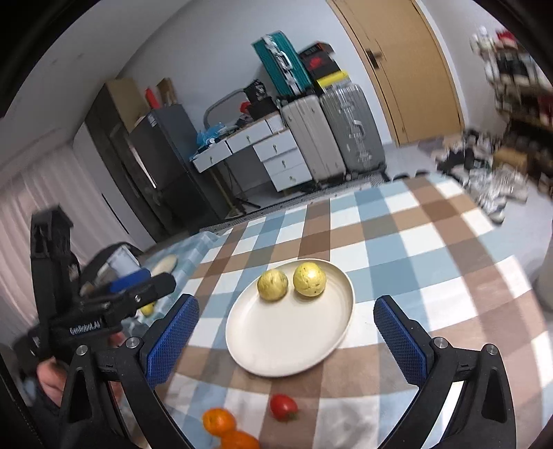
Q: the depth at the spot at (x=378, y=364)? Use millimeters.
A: That's 192 millimeters.
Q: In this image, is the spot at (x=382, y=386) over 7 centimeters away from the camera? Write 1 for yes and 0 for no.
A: 1
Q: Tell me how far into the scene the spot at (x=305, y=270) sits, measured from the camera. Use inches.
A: It's roughly 11.8 inches from the lens.
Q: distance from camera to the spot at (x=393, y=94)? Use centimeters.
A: Looks like 167.8 centimeters.
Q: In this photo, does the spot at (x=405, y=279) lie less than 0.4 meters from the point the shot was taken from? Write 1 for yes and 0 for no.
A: 1
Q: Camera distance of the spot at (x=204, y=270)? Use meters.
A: It's about 0.552 meters away.
